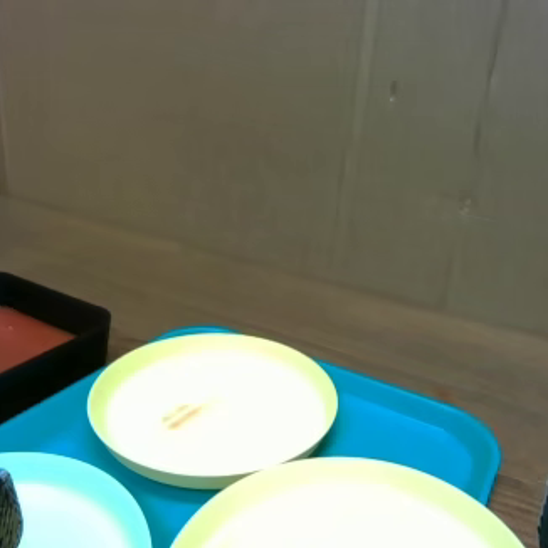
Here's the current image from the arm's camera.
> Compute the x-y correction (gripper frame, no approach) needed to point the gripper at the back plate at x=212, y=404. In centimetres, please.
5.2 left and 17.8 down
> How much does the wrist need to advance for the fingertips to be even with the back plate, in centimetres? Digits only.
28.1
